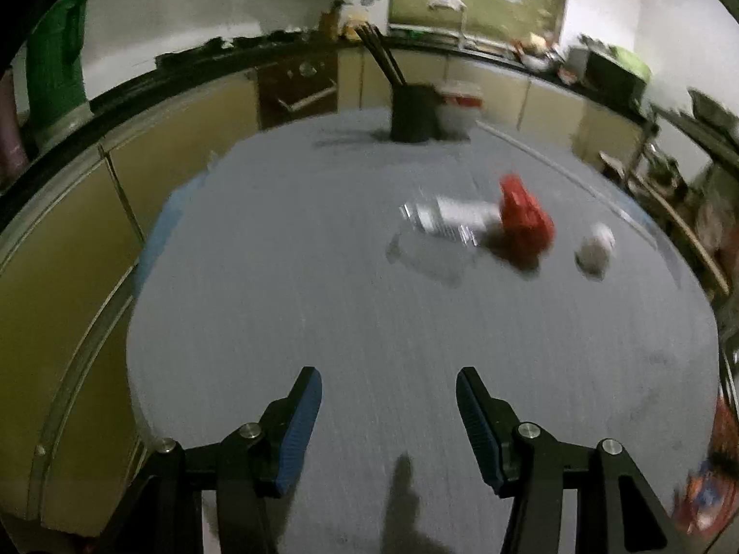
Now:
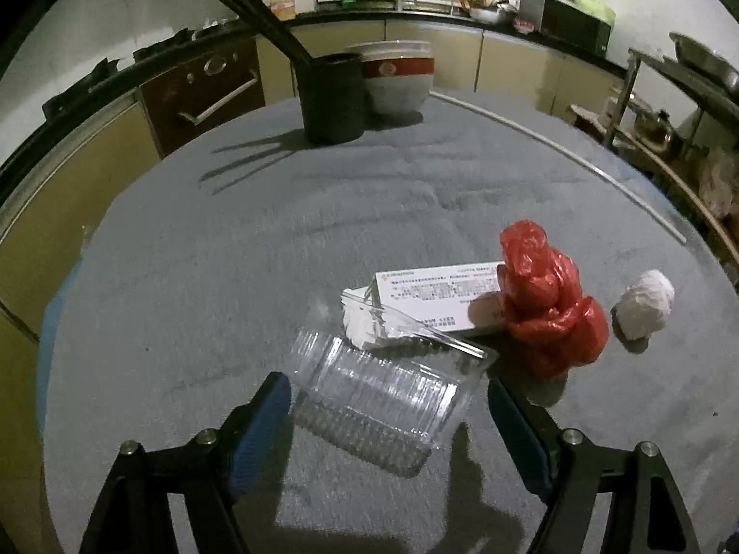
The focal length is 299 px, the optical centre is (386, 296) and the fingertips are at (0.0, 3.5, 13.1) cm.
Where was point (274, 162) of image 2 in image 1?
[368, 146]
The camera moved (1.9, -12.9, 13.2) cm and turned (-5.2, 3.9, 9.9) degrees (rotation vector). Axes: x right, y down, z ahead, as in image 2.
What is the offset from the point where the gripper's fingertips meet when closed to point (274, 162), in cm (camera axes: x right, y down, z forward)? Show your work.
In image 1: (368, 146)
Lens distortion: too large to triangulate
Depth by eye ≈ 28.6 cm
Right of the camera ≈ -12.2 cm
Down from the camera ≈ -14.6 cm
Offset = (right, down, depth) - fingertips = (-12.2, -14.6, 28.6) - (0.0, 3.5, 13.1) = (-12.2, -18.1, 15.5) cm
Between the fingers? no
